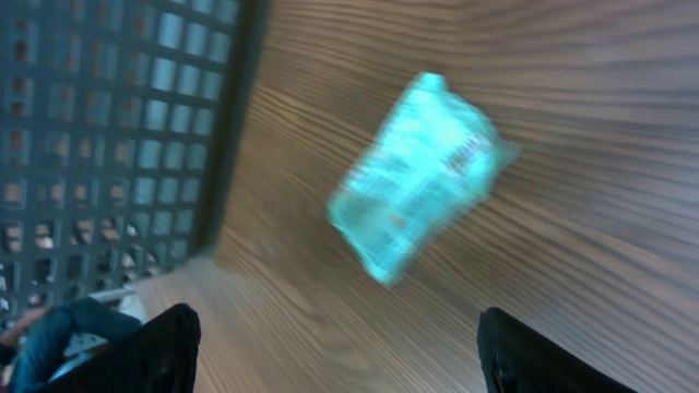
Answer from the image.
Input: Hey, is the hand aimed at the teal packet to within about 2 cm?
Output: no
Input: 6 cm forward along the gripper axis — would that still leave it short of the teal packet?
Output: yes
